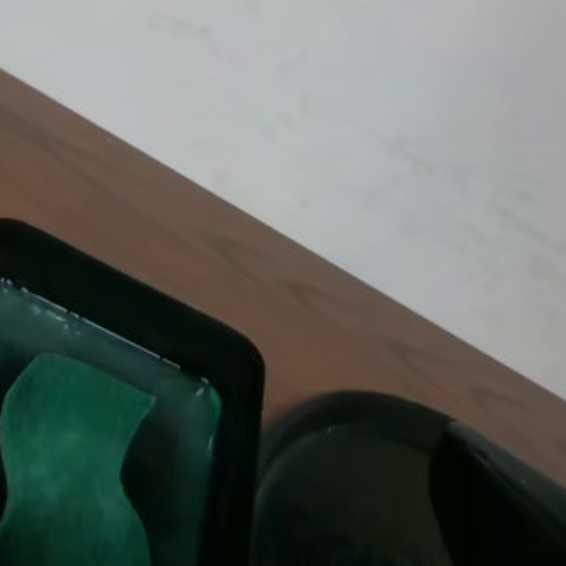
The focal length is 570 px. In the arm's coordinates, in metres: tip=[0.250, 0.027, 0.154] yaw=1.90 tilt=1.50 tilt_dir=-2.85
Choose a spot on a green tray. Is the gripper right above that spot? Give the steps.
Green tray: pixel (206, 538)
Spot straight below the gripper: below the image
Gap right in the image ≈ 0.090 m
Gap up in the image ≈ 0.107 m
Image right, in the arm's axes = (cos(yaw), sin(yaw)) = (cos(1.90), sin(1.90)) = (-0.323, 0.946)
Image up, in the arm's axes = (-sin(yaw), cos(yaw)) = (-0.946, -0.323)
Move = gap right × image right + gap up × image up = 0.090 × (-0.323, 0.946) + 0.107 × (-0.946, -0.323) = (-0.130, 0.051) m
New position = tip + move = (0.250, 0.027) + (-0.130, 0.051) = (0.120, 0.078) m
Distance to move = √((-0.130)² + 0.051²) = 0.140 m
Lined up (within 0.02 m)? 0.140 ≥ 0.02, so no
